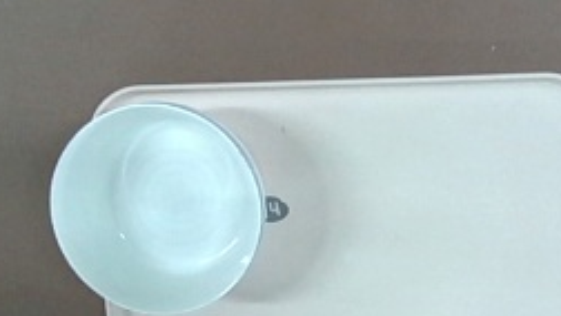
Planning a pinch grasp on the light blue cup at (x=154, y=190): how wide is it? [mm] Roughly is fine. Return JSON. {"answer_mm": 118}
